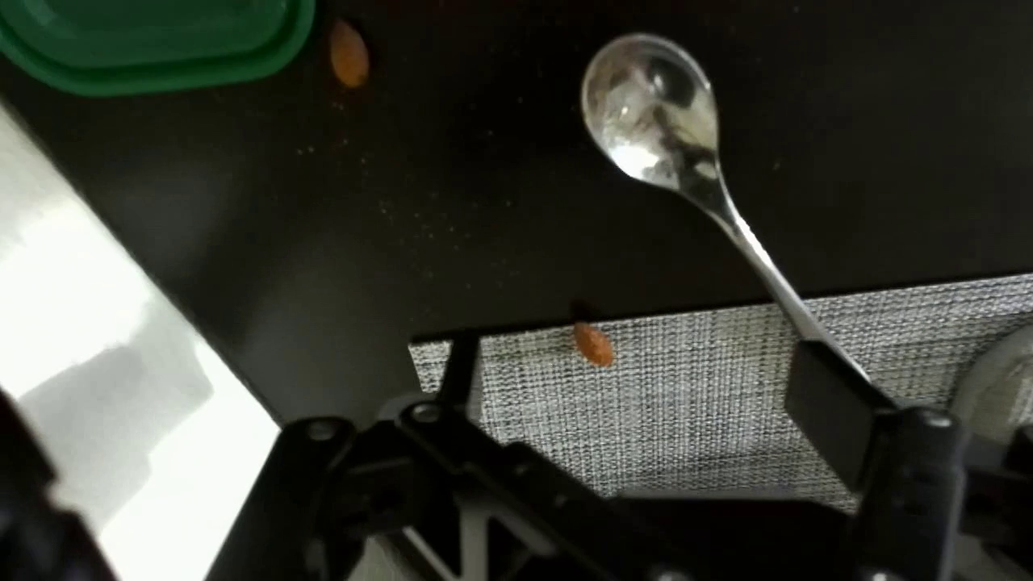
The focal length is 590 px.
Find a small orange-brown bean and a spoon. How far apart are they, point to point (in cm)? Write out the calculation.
Small orange-brown bean: at (590, 337), depth ~ 20.7 cm
Spoon: at (647, 98), depth ~ 15.8 cm
Gap in the image plane ~ 6.8 cm
Depth gap = 20.7 - 15.8 = 4.9 cm
Straight-line distance = sqrt(gap in the image plane**2 + depth gap**2) = sqrt(6.8**2 + 4.9**2) = 8.4 cm
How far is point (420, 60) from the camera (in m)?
0.169
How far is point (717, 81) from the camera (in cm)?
17.2
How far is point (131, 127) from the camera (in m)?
0.179
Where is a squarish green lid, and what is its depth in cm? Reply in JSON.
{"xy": [102, 47], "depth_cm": 16.4}
